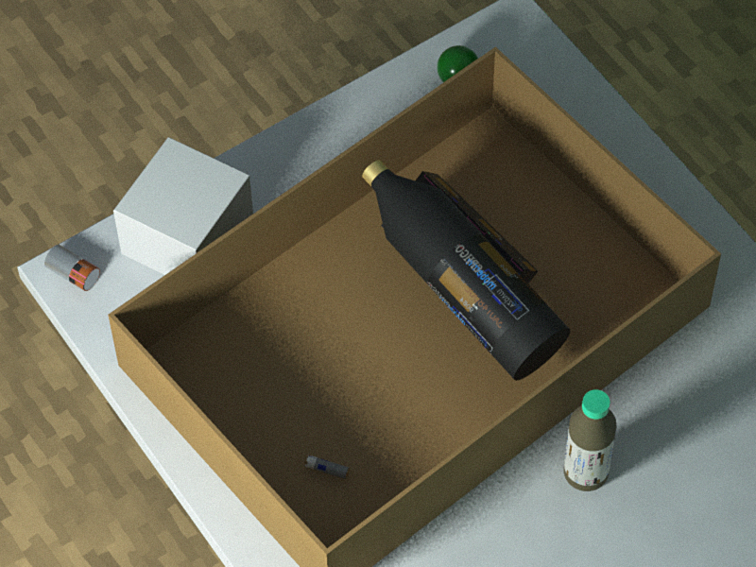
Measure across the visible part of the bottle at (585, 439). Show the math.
True size ≈ 5.1 cm
Endpoints: (568, 437), (613, 443)
Size in the image = sqrt((613 - 568)^2 + (443 - 437)^2) = 45 px
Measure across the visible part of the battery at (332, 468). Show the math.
True size ≈ 5.1 cm
Endpoints: (306, 460), (348, 473)
Size in the image = sqrt((348 - 306)^2 + (473 - 460)^2) = 44 px
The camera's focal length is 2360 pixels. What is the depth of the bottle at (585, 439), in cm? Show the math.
Distance from the camera = focal length * true size / size in the image = 2360 * 5.1 / 45 = 267.5 cm
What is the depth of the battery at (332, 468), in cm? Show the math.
Distance from the camera = focal length * true size / size in the image = 2360 * 5.1 / 44 = 273.5 cm
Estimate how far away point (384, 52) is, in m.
3.86
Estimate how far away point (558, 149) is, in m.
2.94
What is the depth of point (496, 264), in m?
2.75
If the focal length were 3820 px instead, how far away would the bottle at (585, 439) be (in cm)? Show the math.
Distance from the camera = focal length * true size / size in the image = 3820 * 5.1 / 45 = 432.9 cm
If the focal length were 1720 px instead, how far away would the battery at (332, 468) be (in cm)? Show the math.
Distance from the camera = focal length * true size / size in the image = 1720 * 5.1 / 44 = 199.4 cm
